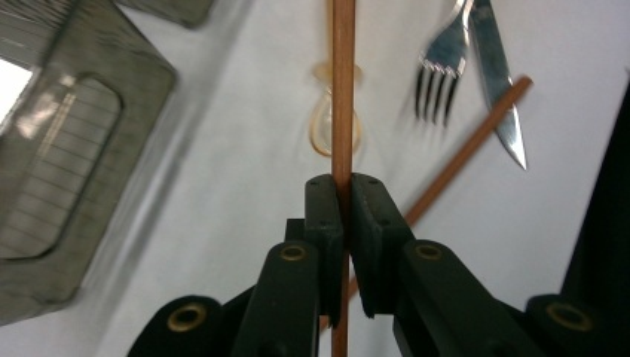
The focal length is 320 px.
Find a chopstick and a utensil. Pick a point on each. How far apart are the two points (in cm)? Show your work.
Chopstick: at (514, 92), depth ≈ 17.8 cm
Utensil: at (443, 63), depth ≈ 18.6 cm
Offset across the image ≈ 4.1 cm
Depth offset = 18.6 - 17.8 = 0.8 cm
Total distance = √(offset across the image² + depth offset²) = √(4.1² + 0.8²) = 4.2 cm
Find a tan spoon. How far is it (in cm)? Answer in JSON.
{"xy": [320, 127], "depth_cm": 18.4}
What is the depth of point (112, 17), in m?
0.137
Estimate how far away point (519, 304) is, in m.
0.159
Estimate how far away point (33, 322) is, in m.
0.174
